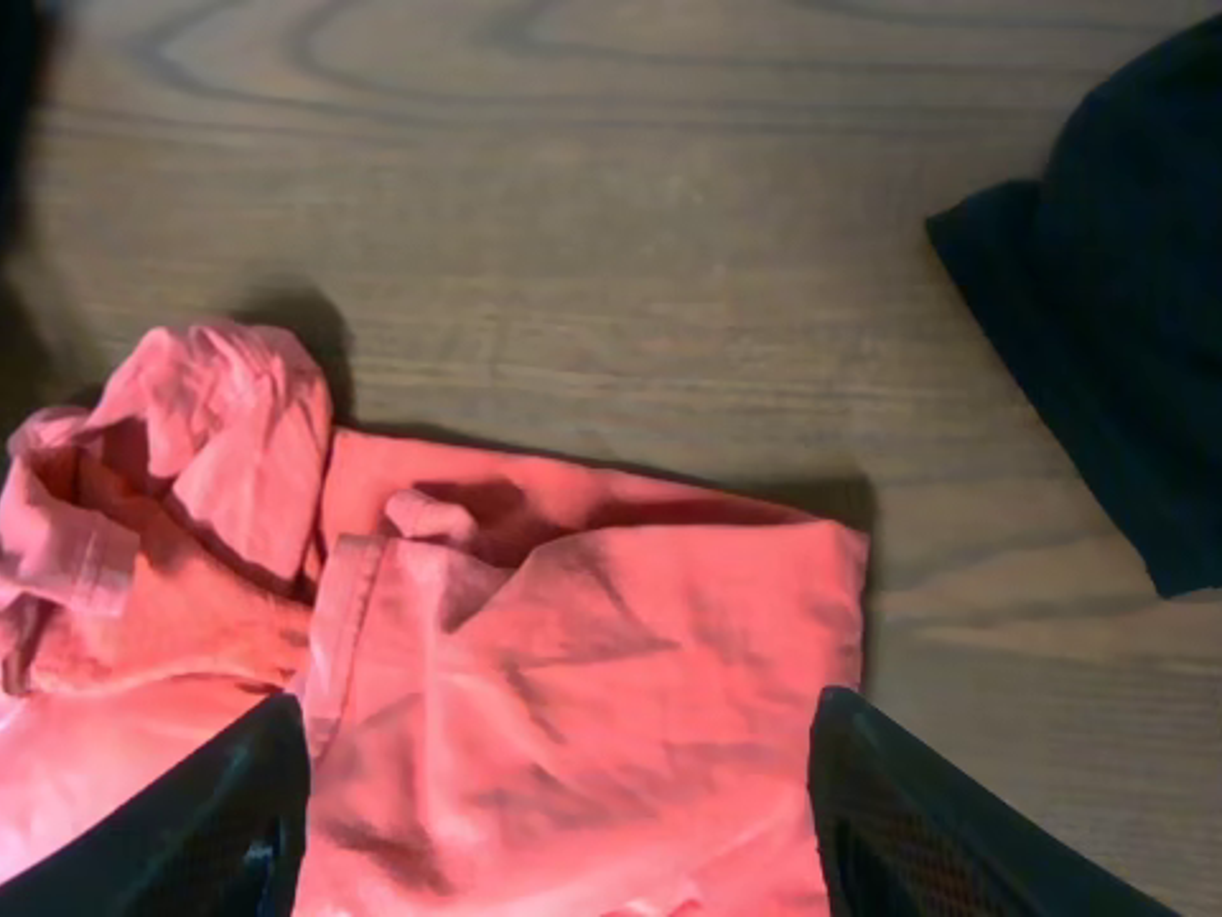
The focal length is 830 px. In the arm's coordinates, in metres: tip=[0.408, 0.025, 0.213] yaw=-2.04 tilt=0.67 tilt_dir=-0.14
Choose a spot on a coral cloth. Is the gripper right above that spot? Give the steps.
Coral cloth: at (574, 640)
Going straight down, the gripper lands at: (695, 672)
Offset right in the image ≈ -0.039 m
Offset up in the image ≈ 0.011 m
Image right, in the arm's axes = (cos(yaw), sin(yaw)) = (cos(-2.04), sin(-2.04)) = (-0.452, -0.892)
Image up, in the arm's axes = (-sin(yaw), cos(yaw)) = (0.892, -0.452)
Move = offset right · image right + offset up · image up = -0.039 · (-0.452, -0.892) + 0.011 · (0.892, -0.452) = (0.027, 0.030) m
Goal = tip + move = (0.408, 0.025) + (0.027, 0.030) = (0.435, 0.055) m
Distance to move = √(0.027² + 0.030²) = 0.040 m
Lined up (within 0.02 m)? 0.040 ≥ 0.02, so no
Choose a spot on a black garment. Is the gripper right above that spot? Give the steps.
Black garment: at (1162, 271)
Going straight down, the gripper lands at: (695, 672)
Offset right in the image ≈ 0.157 m
Offset up in the image ≈ 0.132 m
Image right, in the arm's axes = (cos(yaw), sin(yaw)) = (cos(-2.04), sin(-2.04)) = (-0.452, -0.892)
Image up, in the arm's axes = (-sin(yaw), cos(yaw)) = (0.892, -0.452)
Move = offset right · image right + offset up · image up = 0.157 · (-0.452, -0.892) + 0.132 · (0.892, -0.452) = (0.047, -0.200) m
Goal = tip + move = (0.408, 0.025) + (0.047, -0.200) = (0.455, -0.175) m
Distance to move = √(0.047² + (-0.200)²) = 0.205 m
Lined up (within 0.02 m)? 0.205 ≥ 0.02, so no
